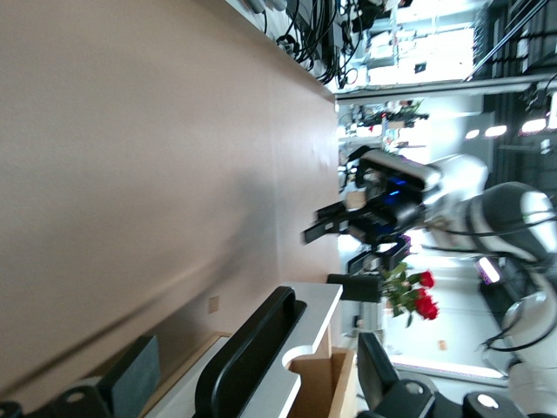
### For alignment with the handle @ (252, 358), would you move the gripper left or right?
left

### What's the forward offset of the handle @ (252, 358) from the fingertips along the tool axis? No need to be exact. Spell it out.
eleven centimetres

